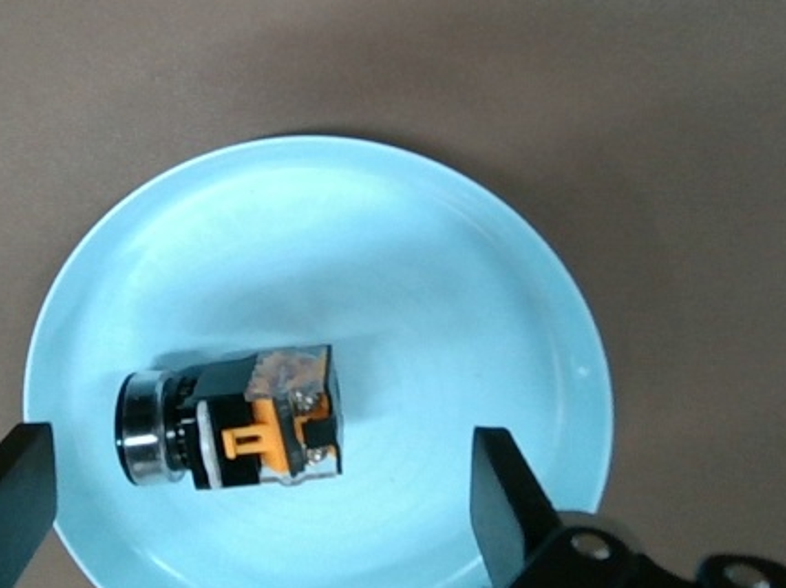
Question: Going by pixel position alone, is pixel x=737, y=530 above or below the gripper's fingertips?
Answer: Below.

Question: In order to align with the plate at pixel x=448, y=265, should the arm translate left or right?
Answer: Right.

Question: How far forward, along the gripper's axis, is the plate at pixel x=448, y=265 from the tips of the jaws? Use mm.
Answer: 64 millimeters.

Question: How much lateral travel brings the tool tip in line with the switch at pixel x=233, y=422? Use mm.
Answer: 11 millimeters left.

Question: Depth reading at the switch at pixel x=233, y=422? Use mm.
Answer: 206 millimeters.

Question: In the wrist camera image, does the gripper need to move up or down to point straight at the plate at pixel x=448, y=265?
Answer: Up.

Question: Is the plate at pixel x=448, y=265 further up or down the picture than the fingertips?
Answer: Up.

